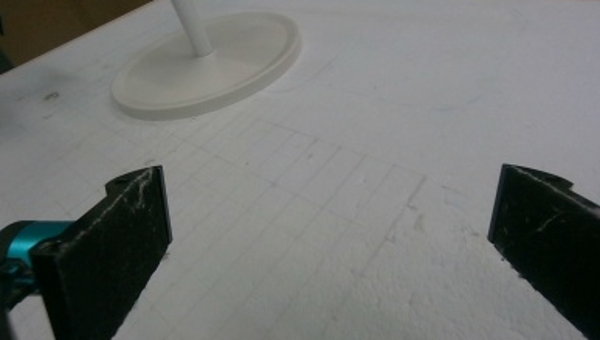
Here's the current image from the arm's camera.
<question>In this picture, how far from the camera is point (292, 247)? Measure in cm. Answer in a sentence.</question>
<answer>In camera coordinates, point (292, 247) has a depth of 17.8 cm.</answer>
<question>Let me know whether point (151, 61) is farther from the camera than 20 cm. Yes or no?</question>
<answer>yes</answer>
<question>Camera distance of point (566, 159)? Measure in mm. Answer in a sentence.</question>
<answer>In camera coordinates, point (566, 159) has a depth of 184 mm.</answer>
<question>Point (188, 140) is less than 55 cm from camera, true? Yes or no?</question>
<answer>yes</answer>
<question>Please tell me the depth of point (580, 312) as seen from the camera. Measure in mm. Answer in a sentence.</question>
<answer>Looking through the camera, point (580, 312) is about 67 mm away.</answer>
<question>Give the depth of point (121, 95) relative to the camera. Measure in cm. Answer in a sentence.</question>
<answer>In camera coordinates, point (121, 95) has a depth of 32.8 cm.</answer>
